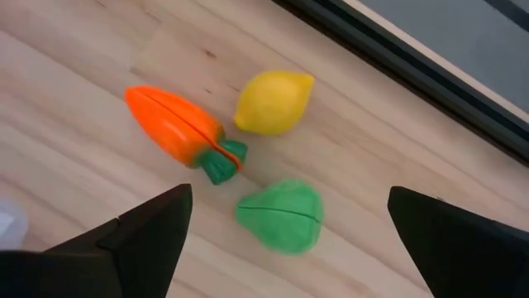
**Question:** Explaining to a person looking back at the camera: is the toy carrot on their left or right relative to the yellow fruit at (274, 94)?
**Answer:** right

**Question:** If the picture loses rows of pixels from its bottom, does the green toy fruit at (279, 212) outlast the toy carrot?
**Answer:** no

**Question:** Ranking the objects by how close they appear to the image's bottom edge, closest first, does the toy carrot rank above the green toy fruit at (279, 212)?
**Answer:** no

**Question:** If the toy carrot and the yellow fruit at (274, 94) swapped places, which one would move rightward in the picture, the yellow fruit at (274, 94) or the toy carrot?
**Answer:** the toy carrot

